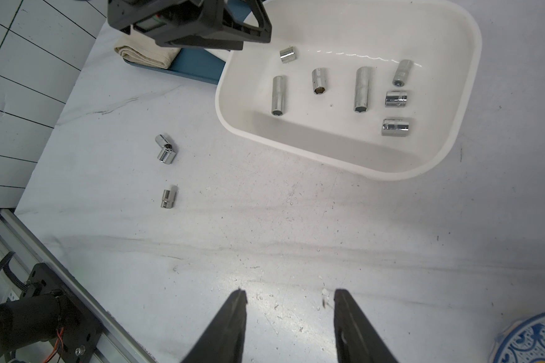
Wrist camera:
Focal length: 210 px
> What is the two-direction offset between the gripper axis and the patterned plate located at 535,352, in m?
right: 0.199, then down: 0.105
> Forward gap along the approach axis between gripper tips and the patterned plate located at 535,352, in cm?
3.4
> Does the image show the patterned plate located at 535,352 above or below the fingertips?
below
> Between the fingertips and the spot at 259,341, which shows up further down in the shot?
the spot at 259,341
